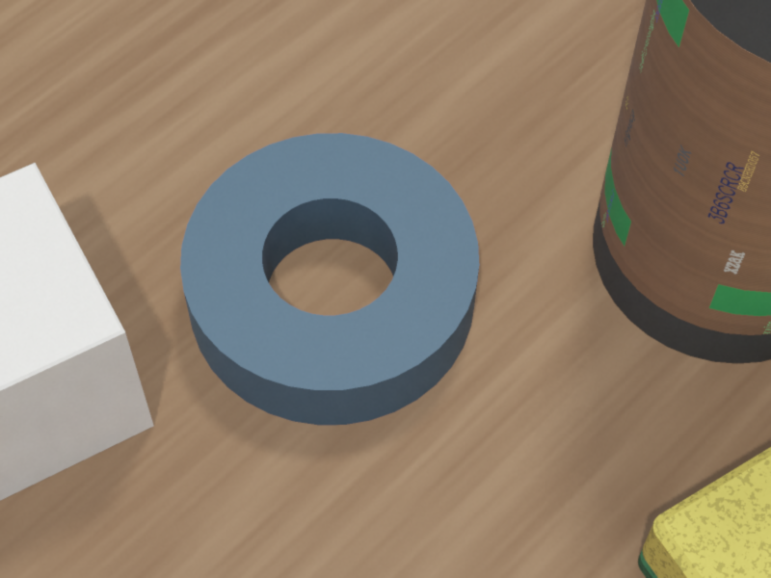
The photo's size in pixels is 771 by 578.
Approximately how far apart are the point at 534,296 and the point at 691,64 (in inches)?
3.93

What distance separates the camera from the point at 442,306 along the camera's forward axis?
0.355 meters

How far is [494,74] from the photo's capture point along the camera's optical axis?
1.350ft

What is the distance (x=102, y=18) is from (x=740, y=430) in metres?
0.202

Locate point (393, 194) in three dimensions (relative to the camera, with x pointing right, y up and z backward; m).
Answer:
(0.002, 0.023, -0.370)

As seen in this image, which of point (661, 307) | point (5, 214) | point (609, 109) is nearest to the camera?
point (5, 214)

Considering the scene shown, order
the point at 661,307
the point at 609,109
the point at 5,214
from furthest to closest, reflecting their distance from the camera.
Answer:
the point at 609,109, the point at 661,307, the point at 5,214

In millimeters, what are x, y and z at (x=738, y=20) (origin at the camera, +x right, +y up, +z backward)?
(62, 47, -272)

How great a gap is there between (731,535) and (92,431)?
14.2 cm

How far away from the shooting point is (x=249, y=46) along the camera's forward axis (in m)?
0.416

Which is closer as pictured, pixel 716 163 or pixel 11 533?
pixel 716 163

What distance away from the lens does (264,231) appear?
0.365m

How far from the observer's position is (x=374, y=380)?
34.6 centimetres

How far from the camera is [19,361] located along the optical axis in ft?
1.033

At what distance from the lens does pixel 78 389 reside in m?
0.328

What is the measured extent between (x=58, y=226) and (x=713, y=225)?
0.139 meters

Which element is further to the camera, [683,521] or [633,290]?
[633,290]

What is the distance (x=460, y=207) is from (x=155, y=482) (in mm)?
96

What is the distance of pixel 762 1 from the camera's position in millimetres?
264

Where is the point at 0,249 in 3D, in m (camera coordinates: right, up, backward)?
(-0.082, 0.008, -0.328)

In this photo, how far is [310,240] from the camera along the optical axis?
1.262 feet

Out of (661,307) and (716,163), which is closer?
(716,163)

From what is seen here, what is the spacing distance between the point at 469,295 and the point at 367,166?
0.043m
